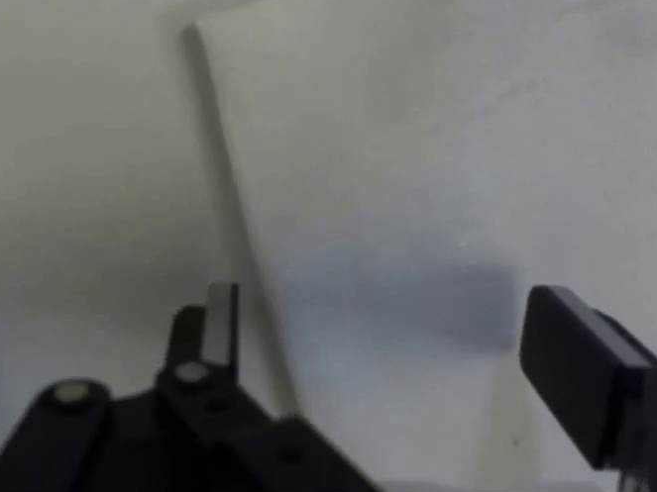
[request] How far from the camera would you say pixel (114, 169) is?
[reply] around 160 mm
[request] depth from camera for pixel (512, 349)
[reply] around 183 mm
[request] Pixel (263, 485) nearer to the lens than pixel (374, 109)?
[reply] yes
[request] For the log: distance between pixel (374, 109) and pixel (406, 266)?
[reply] around 38 mm
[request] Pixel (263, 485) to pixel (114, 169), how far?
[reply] around 93 mm
